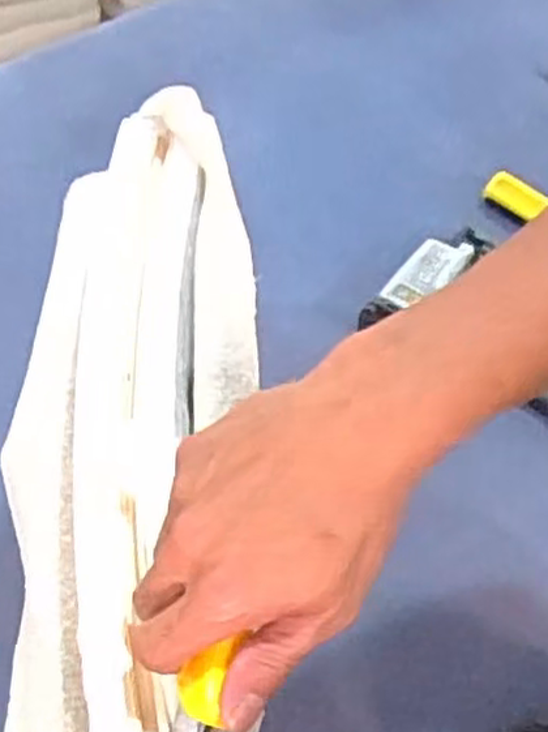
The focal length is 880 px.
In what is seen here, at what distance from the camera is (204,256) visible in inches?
18.69

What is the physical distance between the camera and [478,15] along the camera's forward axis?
0.99 metres

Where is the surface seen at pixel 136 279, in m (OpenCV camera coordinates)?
(-0.076, -0.045, 0.487)

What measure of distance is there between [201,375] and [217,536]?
13.1 centimetres

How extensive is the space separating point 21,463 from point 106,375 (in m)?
0.07

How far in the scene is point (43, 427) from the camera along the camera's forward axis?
0.47 metres

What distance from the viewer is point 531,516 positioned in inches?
24.75

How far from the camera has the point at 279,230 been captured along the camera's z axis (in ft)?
2.48

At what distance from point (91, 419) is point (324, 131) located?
505mm

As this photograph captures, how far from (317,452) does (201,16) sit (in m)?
0.68

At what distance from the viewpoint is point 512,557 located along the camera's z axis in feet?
2.01

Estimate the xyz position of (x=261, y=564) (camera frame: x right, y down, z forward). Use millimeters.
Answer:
(-4, 71, 307)

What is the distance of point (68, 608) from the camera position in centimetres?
40.4

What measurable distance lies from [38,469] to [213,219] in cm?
16.1

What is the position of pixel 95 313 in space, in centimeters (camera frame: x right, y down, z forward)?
(-9.9, -2.7, 48.9)

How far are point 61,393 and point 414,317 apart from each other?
21.7cm

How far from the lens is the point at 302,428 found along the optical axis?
323 mm

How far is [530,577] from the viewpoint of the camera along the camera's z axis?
2.007 ft
